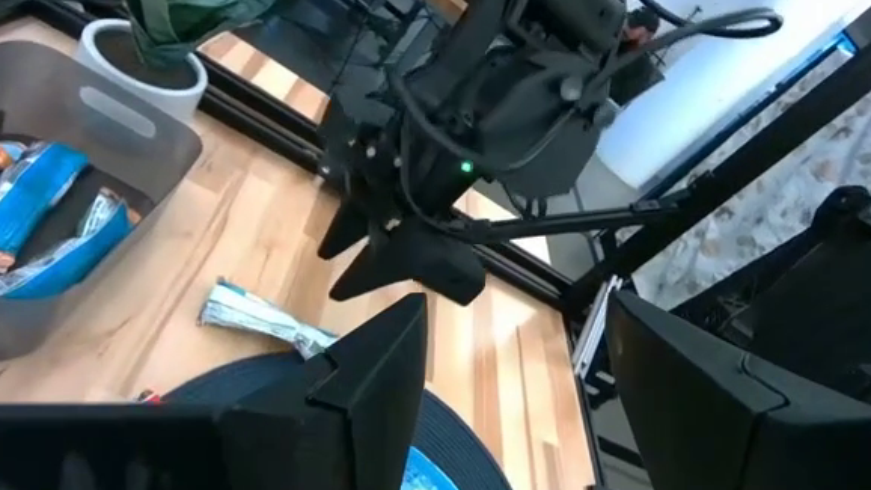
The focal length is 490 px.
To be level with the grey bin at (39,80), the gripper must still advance 0.284 m.
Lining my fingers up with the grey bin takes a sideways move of 0.341 m to the left.
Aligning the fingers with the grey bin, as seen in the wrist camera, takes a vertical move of 0.038 m up.
